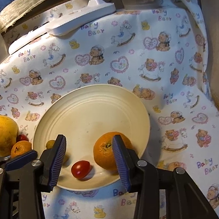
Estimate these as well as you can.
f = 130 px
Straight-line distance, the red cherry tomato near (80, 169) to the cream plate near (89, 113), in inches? About 4.2 inches.
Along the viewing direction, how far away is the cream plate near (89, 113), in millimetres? About 239 millimetres.
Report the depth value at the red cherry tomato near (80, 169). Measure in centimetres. About 15.7 centimetres.
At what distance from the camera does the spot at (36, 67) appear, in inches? About 8.5 inches.
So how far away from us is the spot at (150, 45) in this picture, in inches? About 8.5 inches.
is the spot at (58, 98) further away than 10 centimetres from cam Yep.
